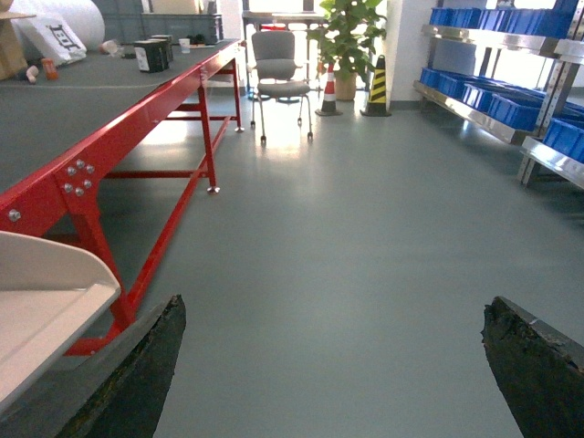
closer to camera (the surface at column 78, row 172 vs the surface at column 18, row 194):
surface at column 18, row 194
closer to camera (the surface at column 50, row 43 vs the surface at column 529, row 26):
surface at column 50, row 43
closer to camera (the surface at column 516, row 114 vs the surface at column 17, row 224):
surface at column 17, row 224
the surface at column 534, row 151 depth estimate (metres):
2.4
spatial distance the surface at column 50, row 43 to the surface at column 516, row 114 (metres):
2.9
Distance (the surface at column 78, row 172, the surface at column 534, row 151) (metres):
2.6
